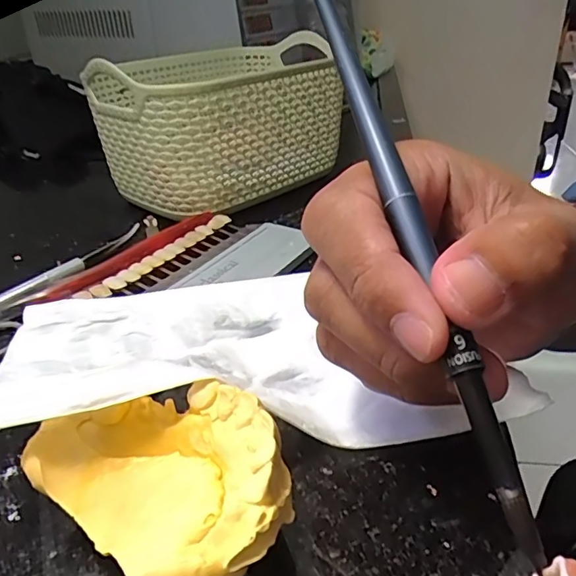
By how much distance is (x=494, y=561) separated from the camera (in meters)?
0.133

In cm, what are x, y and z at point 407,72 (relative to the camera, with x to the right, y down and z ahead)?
(21.6, -39.1, 94.1)

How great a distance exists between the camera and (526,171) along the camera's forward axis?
46.02 inches

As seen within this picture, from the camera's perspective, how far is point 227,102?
0.288 m

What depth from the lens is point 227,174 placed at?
31.0cm

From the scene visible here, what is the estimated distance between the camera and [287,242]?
28.6cm

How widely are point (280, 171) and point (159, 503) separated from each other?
0.811ft

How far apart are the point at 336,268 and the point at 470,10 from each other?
1016 mm

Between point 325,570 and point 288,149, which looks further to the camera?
point 288,149

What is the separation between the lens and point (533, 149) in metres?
1.152

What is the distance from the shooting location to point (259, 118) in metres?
0.310

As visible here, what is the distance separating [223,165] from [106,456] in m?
0.199

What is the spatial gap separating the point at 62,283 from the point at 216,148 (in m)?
0.113

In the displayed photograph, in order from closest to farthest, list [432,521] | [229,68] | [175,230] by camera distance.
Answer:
[432,521] < [175,230] < [229,68]

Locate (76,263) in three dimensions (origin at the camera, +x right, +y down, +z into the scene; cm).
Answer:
(-10.6, -1.2, 26.1)

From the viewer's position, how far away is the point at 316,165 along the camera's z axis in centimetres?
36.9

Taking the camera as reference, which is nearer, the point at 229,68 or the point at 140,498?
the point at 140,498

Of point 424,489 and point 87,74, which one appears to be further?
point 87,74

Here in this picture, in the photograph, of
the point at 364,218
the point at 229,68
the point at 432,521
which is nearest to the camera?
the point at 364,218

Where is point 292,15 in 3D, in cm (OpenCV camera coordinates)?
(0.5, -33.9, 64.8)

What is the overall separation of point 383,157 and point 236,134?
18.1 cm

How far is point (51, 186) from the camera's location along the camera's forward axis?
1.909 ft

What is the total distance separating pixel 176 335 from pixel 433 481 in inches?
4.37
